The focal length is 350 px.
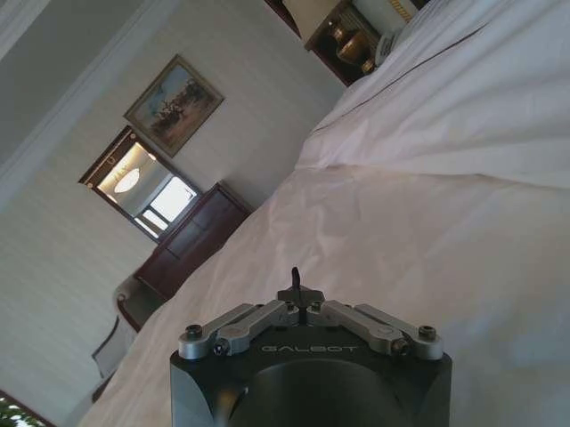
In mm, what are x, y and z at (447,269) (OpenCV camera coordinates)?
(140, 44, 293)

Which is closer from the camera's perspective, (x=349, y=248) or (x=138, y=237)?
(x=349, y=248)

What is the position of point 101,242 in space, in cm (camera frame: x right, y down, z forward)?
(-181.6, 26.1, 350.3)

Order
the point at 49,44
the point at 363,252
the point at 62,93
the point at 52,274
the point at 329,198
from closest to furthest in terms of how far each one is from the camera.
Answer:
the point at 363,252 → the point at 329,198 → the point at 49,44 → the point at 62,93 → the point at 52,274

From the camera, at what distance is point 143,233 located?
350.3cm

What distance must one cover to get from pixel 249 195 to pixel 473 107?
10.792ft

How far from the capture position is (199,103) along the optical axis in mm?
3391

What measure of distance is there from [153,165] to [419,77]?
3319 millimetres

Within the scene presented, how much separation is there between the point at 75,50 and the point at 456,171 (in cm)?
339.9

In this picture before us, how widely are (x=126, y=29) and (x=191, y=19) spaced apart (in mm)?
595

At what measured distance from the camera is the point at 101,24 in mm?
2900

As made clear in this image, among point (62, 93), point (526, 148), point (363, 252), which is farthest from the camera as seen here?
point (62, 93)

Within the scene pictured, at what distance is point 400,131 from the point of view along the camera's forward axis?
0.46 meters

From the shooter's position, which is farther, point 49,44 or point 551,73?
point 49,44

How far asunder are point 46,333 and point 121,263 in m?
1.08

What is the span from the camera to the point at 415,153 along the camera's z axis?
43.0cm

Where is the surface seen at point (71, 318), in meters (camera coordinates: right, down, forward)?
(-2.170, 1.053, 3.588)

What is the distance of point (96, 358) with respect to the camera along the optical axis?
3.57 metres

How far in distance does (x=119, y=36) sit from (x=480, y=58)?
3634mm

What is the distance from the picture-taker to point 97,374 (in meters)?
3.70

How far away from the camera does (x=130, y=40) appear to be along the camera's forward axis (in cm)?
325.0

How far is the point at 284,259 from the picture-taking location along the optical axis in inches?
26.84

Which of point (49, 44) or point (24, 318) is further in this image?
point (24, 318)
